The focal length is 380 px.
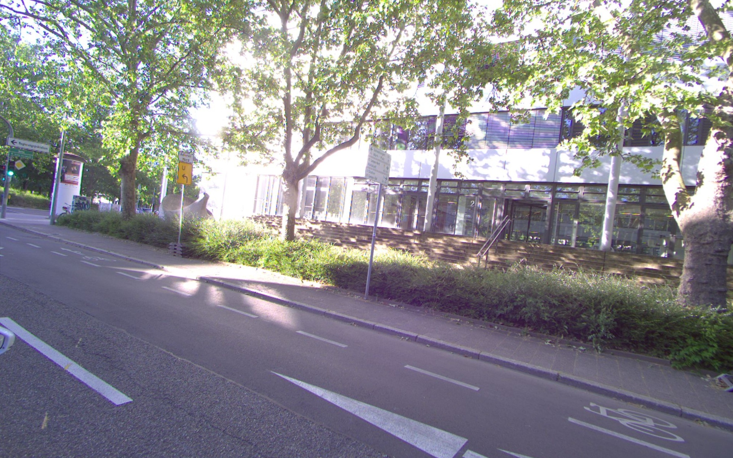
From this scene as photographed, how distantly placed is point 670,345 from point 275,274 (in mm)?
9236

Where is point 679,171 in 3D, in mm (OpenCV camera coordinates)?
(6258, -1319, 7570)

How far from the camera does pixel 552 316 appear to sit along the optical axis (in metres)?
7.23

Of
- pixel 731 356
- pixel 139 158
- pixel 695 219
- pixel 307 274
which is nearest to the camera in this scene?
pixel 731 356

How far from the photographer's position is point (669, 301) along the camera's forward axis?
7.11 meters

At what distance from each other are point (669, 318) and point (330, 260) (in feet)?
24.6

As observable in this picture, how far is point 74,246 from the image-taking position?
13718 mm

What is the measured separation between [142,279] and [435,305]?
6689 millimetres

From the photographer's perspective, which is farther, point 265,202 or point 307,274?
point 265,202

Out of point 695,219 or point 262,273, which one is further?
point 262,273

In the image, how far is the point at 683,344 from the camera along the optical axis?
249 inches

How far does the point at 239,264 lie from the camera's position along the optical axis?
12.1 m

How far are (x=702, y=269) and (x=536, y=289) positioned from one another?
272cm

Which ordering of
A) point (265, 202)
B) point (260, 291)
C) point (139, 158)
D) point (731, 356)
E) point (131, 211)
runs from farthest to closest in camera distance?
point (265, 202)
point (139, 158)
point (131, 211)
point (260, 291)
point (731, 356)

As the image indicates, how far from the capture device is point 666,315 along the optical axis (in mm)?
6421

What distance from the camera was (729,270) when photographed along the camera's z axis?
6608 millimetres

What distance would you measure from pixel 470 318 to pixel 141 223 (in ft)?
44.6

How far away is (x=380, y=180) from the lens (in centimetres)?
908

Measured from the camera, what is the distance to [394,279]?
937cm

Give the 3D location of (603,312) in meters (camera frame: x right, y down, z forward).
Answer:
(4.23, 1.26, 6.76)

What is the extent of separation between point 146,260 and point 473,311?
979cm

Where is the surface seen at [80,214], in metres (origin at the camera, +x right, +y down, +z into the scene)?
(-14.12, -1.18, 18.48)

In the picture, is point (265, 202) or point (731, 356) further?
point (265, 202)
